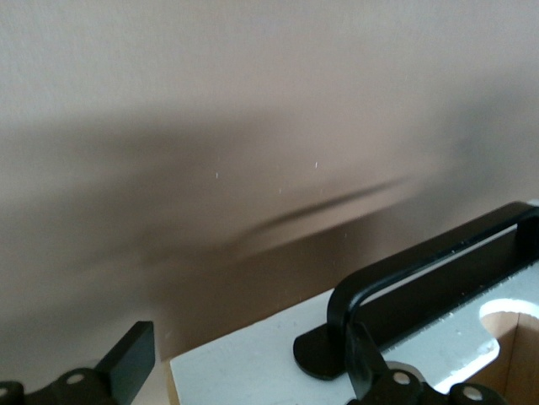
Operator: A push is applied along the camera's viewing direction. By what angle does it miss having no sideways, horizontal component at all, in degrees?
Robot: 32 deg
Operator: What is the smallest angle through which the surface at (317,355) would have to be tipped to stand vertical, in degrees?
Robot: 11 deg
